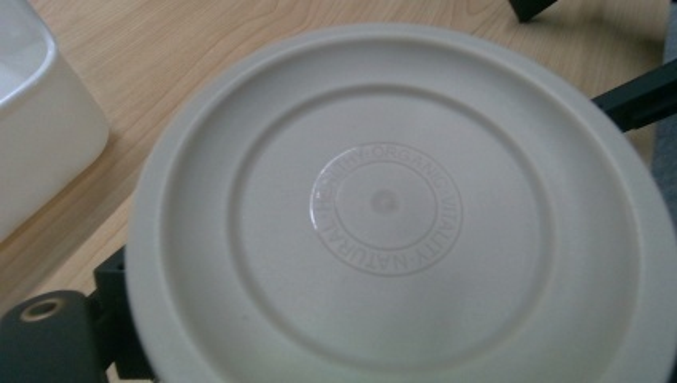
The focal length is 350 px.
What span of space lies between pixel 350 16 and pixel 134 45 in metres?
0.136

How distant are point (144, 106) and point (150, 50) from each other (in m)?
0.048

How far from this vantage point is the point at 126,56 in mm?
208

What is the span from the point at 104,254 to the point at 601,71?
262mm

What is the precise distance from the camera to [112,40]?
21.7 cm

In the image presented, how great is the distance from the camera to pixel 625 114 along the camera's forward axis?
0.133 m

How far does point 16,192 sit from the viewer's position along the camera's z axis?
0.435 feet

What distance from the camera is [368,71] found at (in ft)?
0.286

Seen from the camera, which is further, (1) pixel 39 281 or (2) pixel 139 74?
(2) pixel 139 74

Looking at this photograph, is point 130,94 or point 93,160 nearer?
point 93,160

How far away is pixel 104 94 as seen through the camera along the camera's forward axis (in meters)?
0.191

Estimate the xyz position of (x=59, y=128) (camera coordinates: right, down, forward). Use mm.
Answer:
(-109, -25, 135)

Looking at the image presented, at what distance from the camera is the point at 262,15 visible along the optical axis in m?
0.225

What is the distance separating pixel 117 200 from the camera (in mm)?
156

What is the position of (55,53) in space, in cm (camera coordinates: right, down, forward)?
(-10.3, -5.1, 12.6)

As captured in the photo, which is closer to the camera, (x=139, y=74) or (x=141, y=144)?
(x=141, y=144)

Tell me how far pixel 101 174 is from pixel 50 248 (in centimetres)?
3.8
